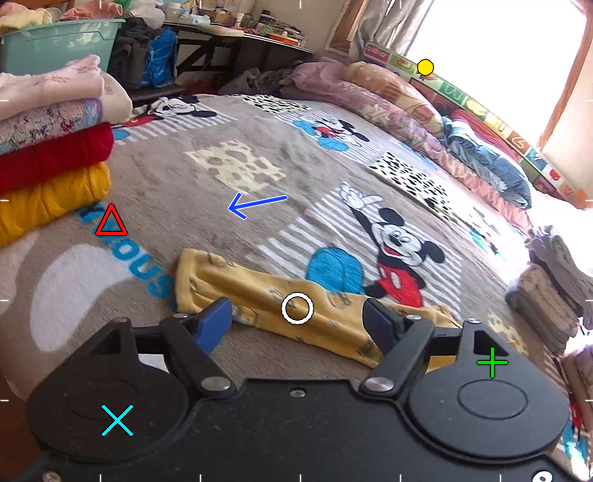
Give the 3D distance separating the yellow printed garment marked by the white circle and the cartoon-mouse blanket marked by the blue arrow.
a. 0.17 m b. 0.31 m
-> a
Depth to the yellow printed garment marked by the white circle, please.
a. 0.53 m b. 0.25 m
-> b
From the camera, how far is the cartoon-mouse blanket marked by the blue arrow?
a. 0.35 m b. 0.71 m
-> a
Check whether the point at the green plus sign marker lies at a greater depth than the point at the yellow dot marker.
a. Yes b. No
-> b
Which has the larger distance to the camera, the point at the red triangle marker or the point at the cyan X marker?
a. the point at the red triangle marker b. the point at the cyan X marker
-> a
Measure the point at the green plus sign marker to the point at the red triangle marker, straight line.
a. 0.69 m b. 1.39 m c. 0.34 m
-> c
